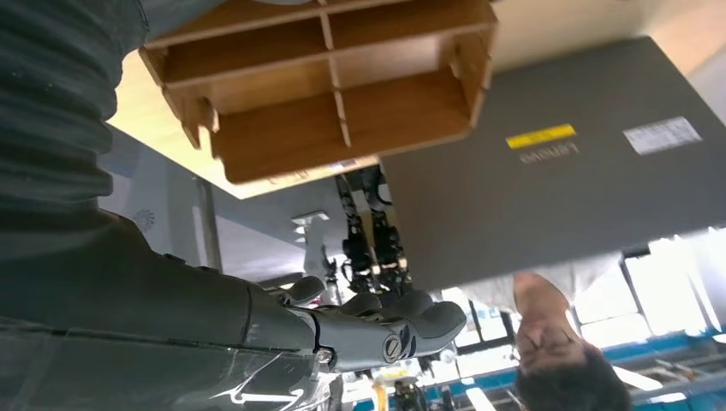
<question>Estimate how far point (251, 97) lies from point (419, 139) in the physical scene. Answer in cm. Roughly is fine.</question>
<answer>15 centimetres</answer>
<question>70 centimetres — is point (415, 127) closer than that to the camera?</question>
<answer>Yes</answer>
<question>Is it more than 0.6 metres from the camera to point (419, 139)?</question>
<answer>No</answer>
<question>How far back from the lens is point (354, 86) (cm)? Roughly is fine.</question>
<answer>31 centimetres</answer>
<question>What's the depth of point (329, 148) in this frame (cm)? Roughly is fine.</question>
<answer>30 centimetres</answer>
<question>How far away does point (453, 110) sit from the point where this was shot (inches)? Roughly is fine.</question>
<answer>11 inches</answer>
